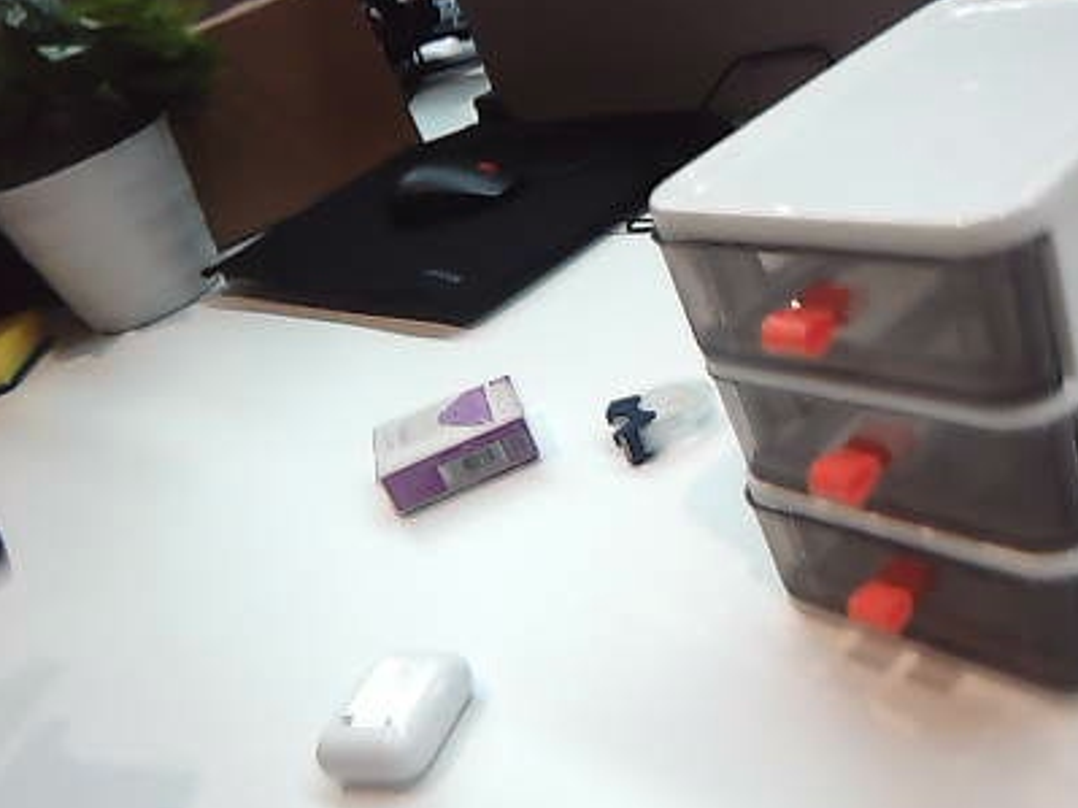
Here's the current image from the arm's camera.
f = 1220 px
Q1. Out of the purple box and the potted plant, which one is the farther away?
A1. the potted plant

Q2. Can u tell how long the purple box is
A2. roughly 7.3 cm

